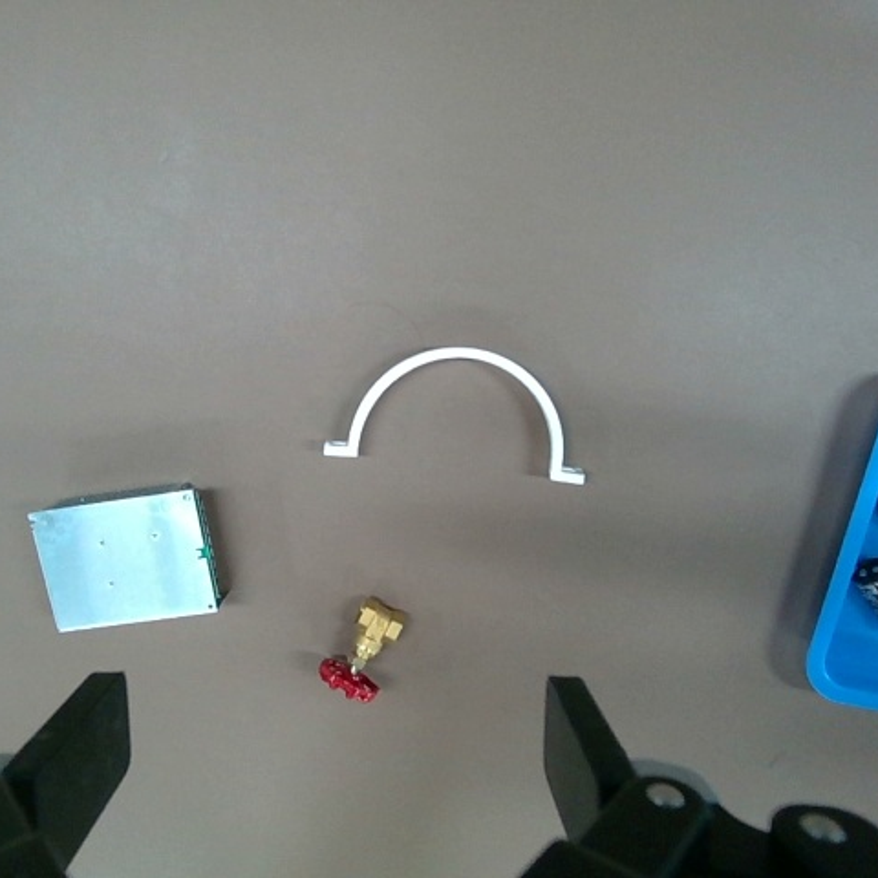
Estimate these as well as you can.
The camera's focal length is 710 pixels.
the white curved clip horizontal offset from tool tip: 2.4 cm left
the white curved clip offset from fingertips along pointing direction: 37.3 cm
